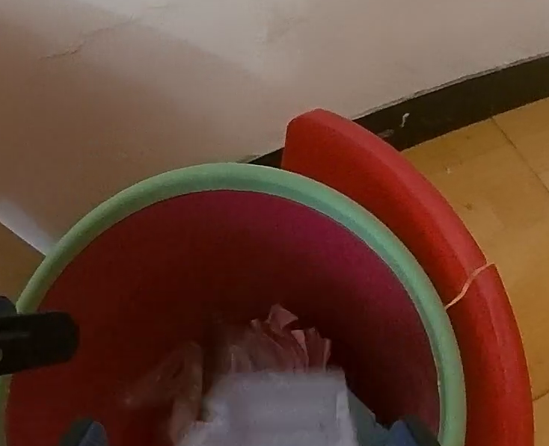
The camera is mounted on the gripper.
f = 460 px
nearer the camera? the spot at pixel (283, 290) or the spot at pixel (488, 247) The spot at pixel (283, 290).
Given the spot at pixel (41, 285) and the spot at pixel (419, 294), return the one farther from the camera. The spot at pixel (41, 285).
Which sits closer to the camera, the spot at pixel (523, 17) or the spot at pixel (25, 338), in this frame? The spot at pixel (25, 338).
How far into the scene is the spot at pixel (103, 185), counting from the camera (millimetres)? 642 millimeters.
Could you work out the distance between the spot at pixel (283, 290) and the spot at pixel (419, 294) (millimetres)? 139 millimeters.
